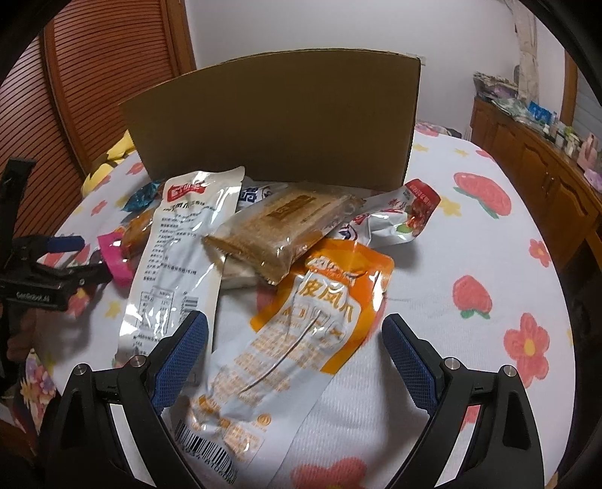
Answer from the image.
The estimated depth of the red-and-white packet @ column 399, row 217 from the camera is 14.7 cm.
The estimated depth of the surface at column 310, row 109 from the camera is 15.3 cm.
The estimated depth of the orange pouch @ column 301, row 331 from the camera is 10.7 cm.
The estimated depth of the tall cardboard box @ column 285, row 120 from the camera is 16.6 cm.
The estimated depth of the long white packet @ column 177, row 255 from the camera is 13.1 cm.
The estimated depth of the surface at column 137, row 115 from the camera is 18.1 cm.
